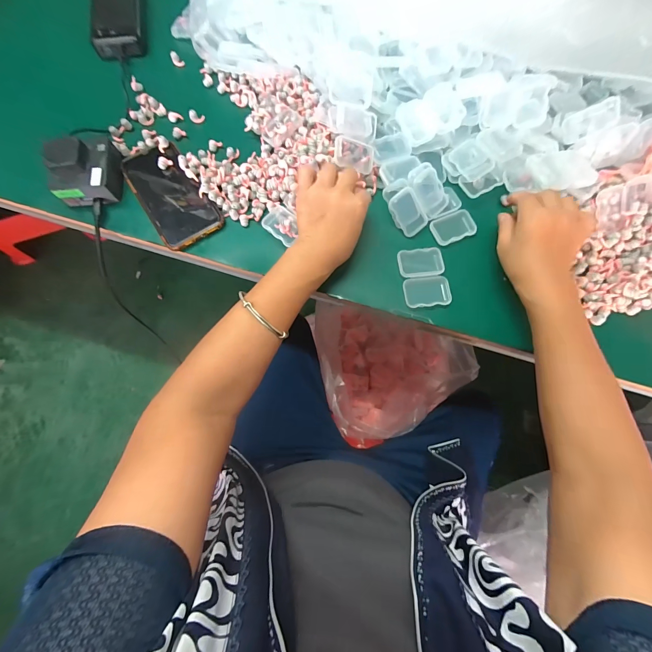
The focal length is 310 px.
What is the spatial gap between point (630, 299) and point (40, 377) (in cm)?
154.9

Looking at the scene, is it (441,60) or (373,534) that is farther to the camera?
(441,60)

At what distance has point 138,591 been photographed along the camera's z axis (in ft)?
0.532

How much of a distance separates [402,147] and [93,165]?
397 mm

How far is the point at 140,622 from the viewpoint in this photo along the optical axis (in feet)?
0.507

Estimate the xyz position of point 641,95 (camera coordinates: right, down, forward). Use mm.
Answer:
(472, -344, 458)

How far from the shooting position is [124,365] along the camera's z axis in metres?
1.122

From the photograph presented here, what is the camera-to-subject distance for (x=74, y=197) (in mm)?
381

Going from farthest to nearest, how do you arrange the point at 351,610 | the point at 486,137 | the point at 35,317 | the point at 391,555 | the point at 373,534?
the point at 35,317
the point at 486,137
the point at 373,534
the point at 391,555
the point at 351,610

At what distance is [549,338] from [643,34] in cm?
42.8

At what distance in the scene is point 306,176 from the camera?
0.329 meters

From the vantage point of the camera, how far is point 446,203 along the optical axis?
1.327 ft

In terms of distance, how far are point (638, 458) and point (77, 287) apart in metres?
1.411

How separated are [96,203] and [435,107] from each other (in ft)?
1.482

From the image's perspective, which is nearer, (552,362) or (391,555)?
(391,555)

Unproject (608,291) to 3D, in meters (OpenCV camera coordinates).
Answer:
(0.343, -0.042, 0.372)

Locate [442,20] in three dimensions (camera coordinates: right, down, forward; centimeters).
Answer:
(16.5, -43.3, 43.5)

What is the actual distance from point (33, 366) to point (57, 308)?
8.71 inches

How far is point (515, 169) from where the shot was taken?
41.0cm

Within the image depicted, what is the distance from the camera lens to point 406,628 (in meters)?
0.202

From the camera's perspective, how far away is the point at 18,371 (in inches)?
40.90

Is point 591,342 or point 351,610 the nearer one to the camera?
point 351,610

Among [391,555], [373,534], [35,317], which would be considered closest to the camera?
[391,555]
